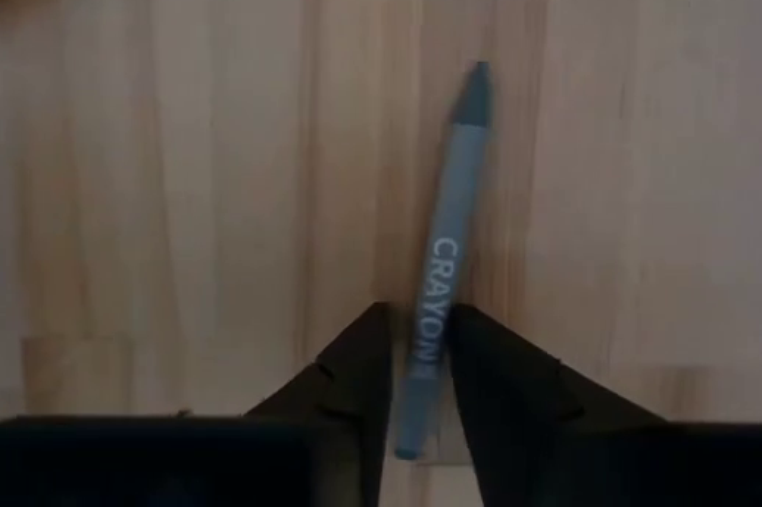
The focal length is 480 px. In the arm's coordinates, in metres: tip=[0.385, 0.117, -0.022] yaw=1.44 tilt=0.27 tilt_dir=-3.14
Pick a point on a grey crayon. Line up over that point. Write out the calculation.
Grey crayon: at (444, 243)
Where the gripper would land: (429, 329)
Gap right in the image ≈ 0.002 m
Gap up in the image ≈ 0.020 m
Image right, in the arm's axes = (cos(yaw), sin(yaw)) = (cos(1.44), sin(1.44)) = (0.130, 0.991)
Image up, in the arm's axes = (-sin(yaw), cos(yaw)) = (-0.991, 0.130)
Move = gap right × image right + gap up × image up = 0.002 × (0.130, 0.991) + 0.020 × (-0.991, 0.130) = (-0.020, 0.005) m
New position = tip + move = (0.385, 0.117) + (-0.020, 0.005) = (0.365, 0.122) m
Distance to move = √((-0.020)² + 0.005²) = 0.021 m
Already lined up (within 0.02 m)? 0.021 ≥ 0.02, so no
